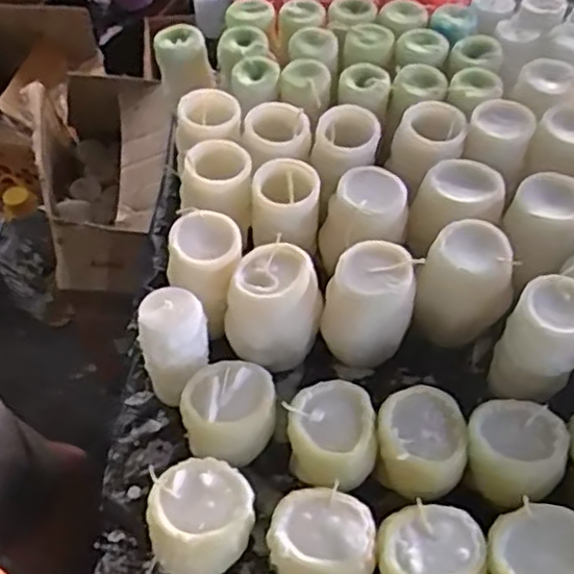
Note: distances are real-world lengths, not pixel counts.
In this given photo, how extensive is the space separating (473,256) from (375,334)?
0.10 metres

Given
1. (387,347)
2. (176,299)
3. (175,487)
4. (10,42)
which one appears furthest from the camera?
(10,42)

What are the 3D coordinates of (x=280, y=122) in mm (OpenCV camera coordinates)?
(-6, -151, 674)

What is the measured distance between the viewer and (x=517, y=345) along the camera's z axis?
22.65 inches

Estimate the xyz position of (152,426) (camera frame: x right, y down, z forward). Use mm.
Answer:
(-112, 116, 600)

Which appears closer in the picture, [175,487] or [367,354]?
[175,487]

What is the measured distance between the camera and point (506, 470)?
20.82 inches

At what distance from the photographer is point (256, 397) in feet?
1.78

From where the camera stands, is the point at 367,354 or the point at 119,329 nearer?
the point at 367,354

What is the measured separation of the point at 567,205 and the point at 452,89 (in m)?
0.18

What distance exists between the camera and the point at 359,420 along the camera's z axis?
54.3cm

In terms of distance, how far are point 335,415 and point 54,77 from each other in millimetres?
1039

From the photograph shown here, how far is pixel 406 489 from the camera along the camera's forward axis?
0.54 meters

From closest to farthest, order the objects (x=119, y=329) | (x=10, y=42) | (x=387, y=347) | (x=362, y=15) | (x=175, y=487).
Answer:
(x=175, y=487), (x=387, y=347), (x=362, y=15), (x=119, y=329), (x=10, y=42)

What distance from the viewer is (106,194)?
1.27 metres

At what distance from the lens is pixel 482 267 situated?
0.59 meters

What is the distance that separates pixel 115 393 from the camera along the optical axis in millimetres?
1398

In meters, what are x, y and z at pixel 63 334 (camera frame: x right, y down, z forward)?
(-0.441, 0.095, 1.424)

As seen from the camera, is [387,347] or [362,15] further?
[362,15]

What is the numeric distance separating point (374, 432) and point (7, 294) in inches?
43.50

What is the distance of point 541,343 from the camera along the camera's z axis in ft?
1.83

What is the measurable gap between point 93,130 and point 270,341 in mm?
829

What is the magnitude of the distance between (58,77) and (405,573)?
3.761ft
